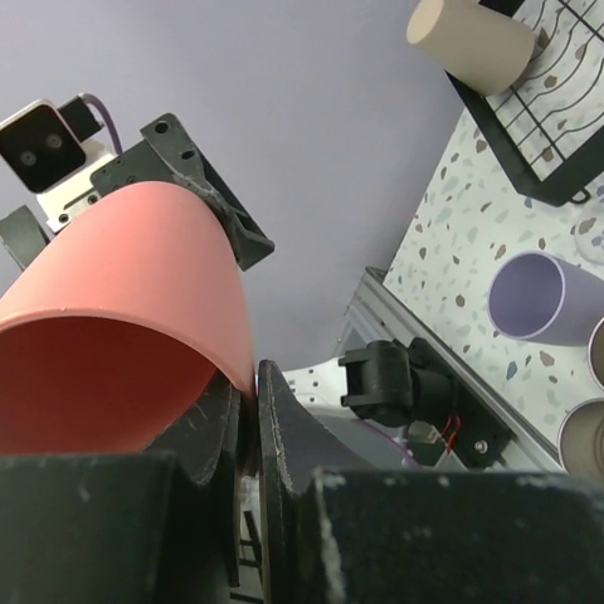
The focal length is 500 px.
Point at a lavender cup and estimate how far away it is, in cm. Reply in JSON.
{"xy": [545, 301], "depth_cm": 45.7}
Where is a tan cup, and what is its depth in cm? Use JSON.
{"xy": [481, 47], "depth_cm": 55.6}
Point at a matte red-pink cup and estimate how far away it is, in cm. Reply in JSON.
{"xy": [110, 336], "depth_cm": 18.2}
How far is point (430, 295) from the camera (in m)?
0.69
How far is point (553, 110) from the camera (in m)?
0.54
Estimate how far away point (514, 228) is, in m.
0.58
